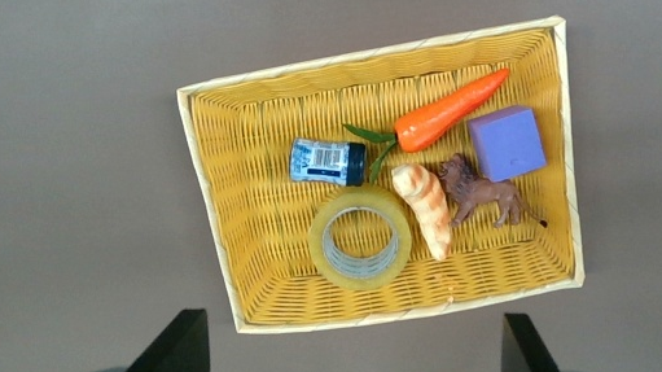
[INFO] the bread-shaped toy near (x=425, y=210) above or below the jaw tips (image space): Above
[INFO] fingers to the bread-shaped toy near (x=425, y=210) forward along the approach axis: 14.6 inches
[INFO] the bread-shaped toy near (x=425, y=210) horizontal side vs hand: Right
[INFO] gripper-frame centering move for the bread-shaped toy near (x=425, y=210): Right 1.9 inches; down 2.2 inches
